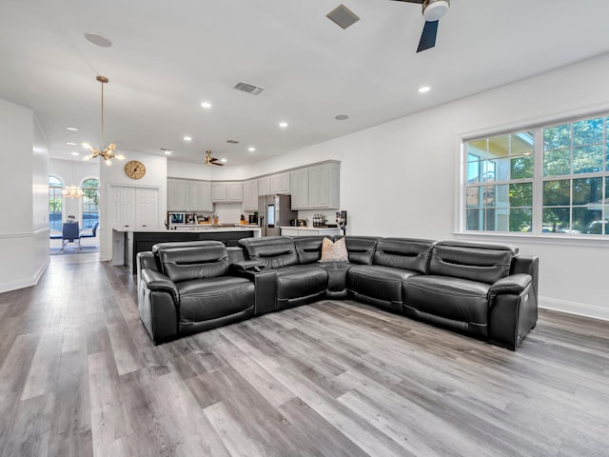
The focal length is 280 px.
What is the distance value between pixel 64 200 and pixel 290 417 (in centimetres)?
1294

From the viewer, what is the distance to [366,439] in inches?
60.9

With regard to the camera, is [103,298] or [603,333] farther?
[103,298]

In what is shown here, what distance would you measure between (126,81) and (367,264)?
436 centimetres

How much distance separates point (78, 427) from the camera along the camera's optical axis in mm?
1614

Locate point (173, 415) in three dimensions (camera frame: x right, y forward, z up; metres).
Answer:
(-0.80, 1.72, -1.15)

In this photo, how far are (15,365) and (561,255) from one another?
5920 millimetres

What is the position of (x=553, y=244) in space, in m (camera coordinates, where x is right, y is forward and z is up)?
(3.30, 3.72, -0.21)

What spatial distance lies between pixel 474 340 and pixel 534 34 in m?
3.20

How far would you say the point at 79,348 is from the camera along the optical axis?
2.59m

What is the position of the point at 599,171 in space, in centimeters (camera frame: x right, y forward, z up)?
(364, 346, 70)

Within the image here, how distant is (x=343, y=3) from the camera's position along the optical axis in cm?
247

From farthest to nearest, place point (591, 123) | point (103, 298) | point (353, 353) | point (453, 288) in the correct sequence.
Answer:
1. point (103, 298)
2. point (591, 123)
3. point (453, 288)
4. point (353, 353)

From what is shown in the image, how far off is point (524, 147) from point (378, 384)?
402cm

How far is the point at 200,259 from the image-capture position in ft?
11.7

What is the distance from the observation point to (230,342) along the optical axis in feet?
9.04

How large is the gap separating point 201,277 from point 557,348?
3.75 m

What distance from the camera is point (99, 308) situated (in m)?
3.71

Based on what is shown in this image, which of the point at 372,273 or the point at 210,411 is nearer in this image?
the point at 210,411

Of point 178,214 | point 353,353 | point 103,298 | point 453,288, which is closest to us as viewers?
point 353,353

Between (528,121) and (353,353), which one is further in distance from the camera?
(528,121)

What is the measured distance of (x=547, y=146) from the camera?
3.83 m

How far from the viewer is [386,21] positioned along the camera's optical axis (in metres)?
2.69
